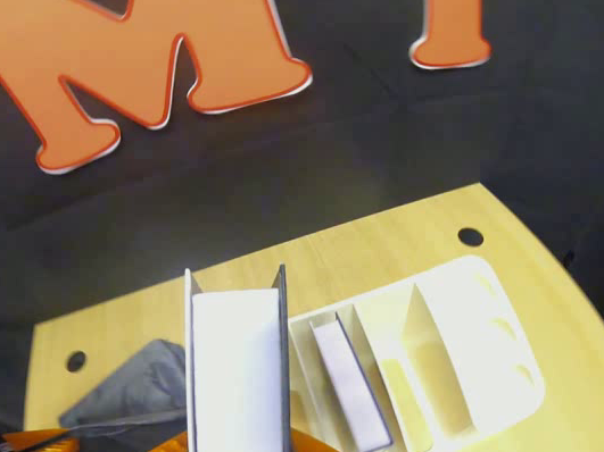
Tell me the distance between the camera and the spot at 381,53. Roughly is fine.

About 0.44 meters.

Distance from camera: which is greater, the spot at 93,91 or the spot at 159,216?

The spot at 159,216.

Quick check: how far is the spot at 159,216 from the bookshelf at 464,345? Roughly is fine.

About 0.51 meters.

